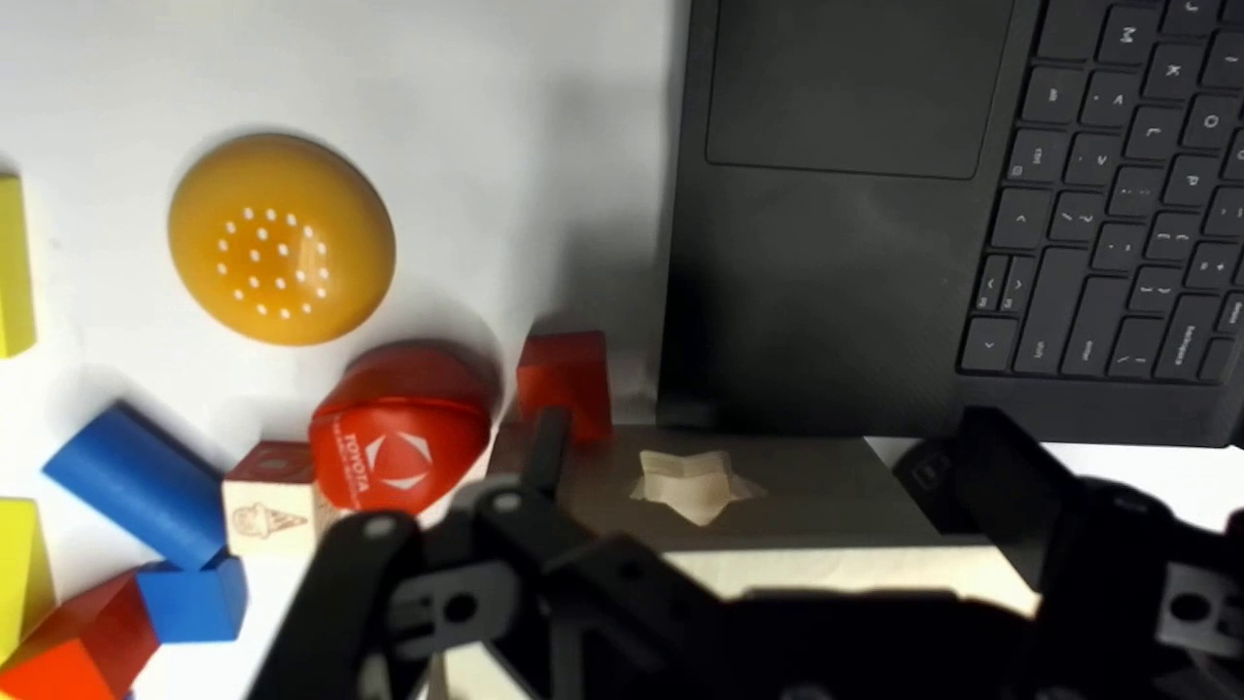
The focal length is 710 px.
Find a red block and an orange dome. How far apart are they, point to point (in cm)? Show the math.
Red block: at (564, 368), depth ≈ 23.0 cm
Orange dome: at (281, 238), depth ≈ 22.1 cm
Gap across the image ≈ 9.6 cm
Depth gap = 23.0 − 22.1 = 0.9 cm
Distance = √(gap across the image² + depth gap²) = √(9.6² + 0.9²) = 9.6 cm
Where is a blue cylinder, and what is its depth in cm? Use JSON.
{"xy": [137, 487], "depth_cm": 24.2}
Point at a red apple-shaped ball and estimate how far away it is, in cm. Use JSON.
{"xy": [397, 437], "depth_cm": 21.8}
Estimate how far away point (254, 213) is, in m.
0.219
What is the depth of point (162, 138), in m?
0.225
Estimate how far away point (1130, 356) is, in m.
0.262
